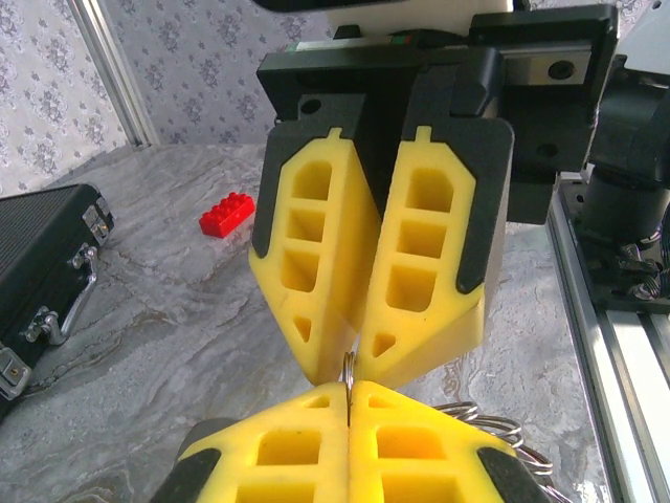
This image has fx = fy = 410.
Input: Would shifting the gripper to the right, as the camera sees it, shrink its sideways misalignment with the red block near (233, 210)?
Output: No.
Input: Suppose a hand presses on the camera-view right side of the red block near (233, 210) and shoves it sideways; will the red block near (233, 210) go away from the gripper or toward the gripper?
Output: Away from the gripper.
